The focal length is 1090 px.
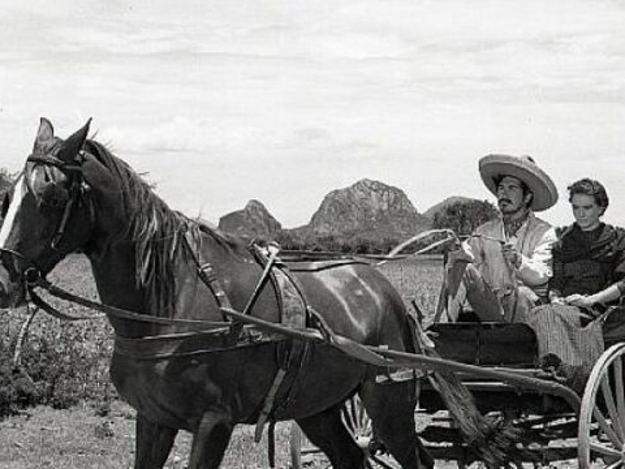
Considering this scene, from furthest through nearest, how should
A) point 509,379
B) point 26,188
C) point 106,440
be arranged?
1. point 106,440
2. point 509,379
3. point 26,188

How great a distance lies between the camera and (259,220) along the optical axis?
722 centimetres

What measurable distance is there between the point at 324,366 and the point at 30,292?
177 centimetres

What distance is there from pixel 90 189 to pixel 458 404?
288 cm

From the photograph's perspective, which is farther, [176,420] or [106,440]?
[106,440]

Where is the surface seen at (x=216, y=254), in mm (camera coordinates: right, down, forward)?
(-508, 107, 5819)

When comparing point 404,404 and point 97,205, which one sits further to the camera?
point 404,404

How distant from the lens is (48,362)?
12.0m

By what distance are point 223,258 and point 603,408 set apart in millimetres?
3053

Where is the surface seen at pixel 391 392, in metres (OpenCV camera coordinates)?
(0.49, 0.98, 6.74)

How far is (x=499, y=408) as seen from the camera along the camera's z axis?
7.33 m

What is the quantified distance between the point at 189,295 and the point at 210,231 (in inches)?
18.4

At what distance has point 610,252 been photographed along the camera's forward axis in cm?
750

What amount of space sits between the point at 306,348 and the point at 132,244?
44.6 inches

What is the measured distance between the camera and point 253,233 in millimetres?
6690

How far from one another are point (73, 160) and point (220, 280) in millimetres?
1034

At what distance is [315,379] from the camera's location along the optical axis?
6080 mm

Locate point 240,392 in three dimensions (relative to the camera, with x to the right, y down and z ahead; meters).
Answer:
(-0.37, 0.81, 5.61)

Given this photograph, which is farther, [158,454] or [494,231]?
[494,231]

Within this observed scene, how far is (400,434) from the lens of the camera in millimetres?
6768

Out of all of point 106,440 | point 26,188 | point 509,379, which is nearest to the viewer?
point 26,188

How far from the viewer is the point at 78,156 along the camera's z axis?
5.25 meters

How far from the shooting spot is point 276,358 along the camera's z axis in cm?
577
